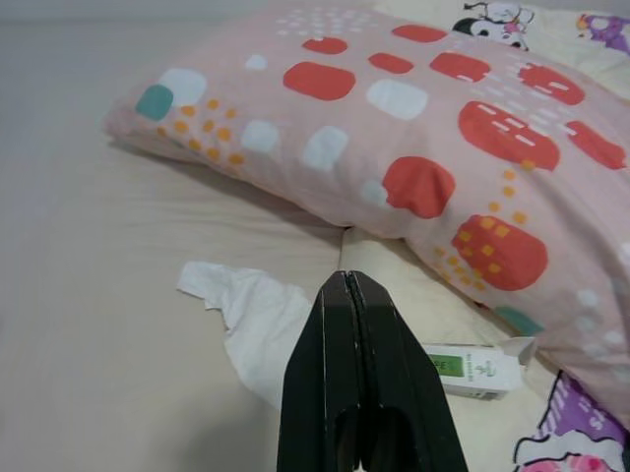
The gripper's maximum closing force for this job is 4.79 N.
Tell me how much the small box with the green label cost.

I can't tell from the photo.

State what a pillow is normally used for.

It is used to support the head while resting or sleeping.

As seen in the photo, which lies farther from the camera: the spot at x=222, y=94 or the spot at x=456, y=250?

the spot at x=222, y=94

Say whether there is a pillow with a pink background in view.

Yes, there is.

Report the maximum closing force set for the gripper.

4.79 N

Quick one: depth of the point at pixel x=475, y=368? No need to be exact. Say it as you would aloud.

thirty-two centimetres

